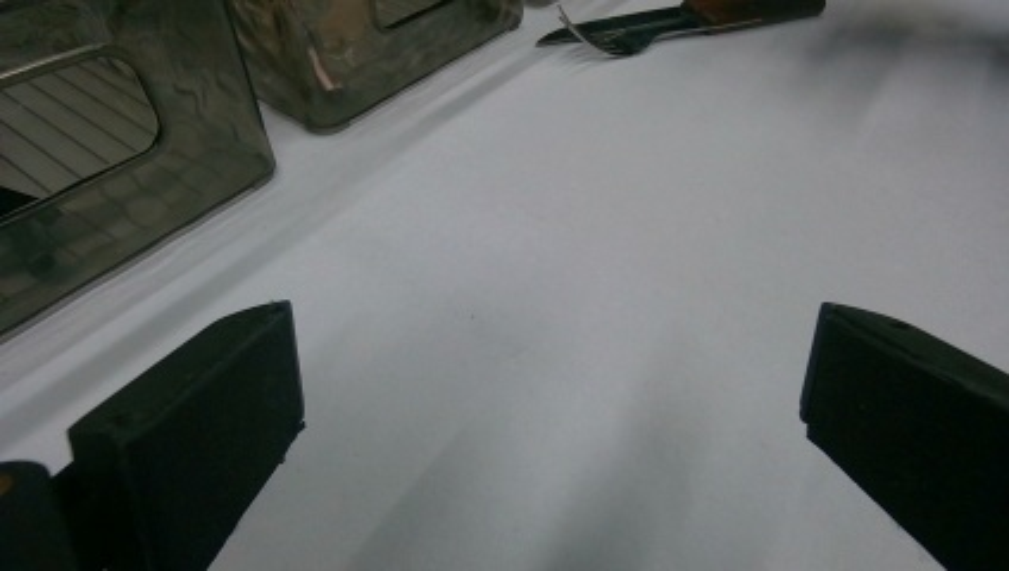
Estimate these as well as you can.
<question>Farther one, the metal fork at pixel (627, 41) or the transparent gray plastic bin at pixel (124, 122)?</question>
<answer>The metal fork is farther.</answer>
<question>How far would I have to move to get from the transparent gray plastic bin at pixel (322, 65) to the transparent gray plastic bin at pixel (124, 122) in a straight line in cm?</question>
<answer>8.7 cm</answer>
